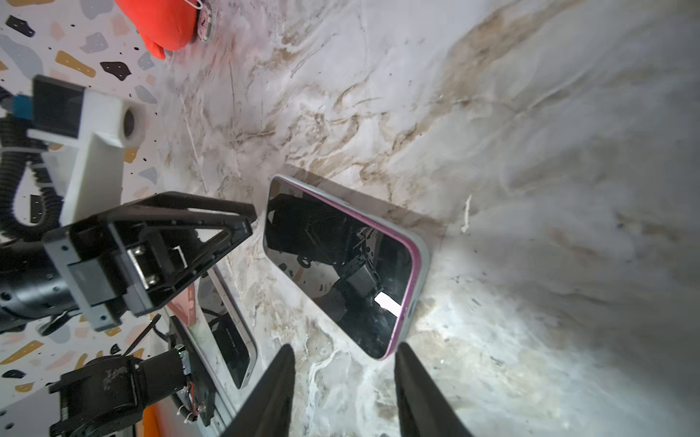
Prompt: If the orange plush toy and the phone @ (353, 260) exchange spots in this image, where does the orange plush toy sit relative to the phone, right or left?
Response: right

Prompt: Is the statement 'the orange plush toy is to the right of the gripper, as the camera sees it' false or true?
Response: false

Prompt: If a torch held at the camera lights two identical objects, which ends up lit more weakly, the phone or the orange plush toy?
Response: the orange plush toy

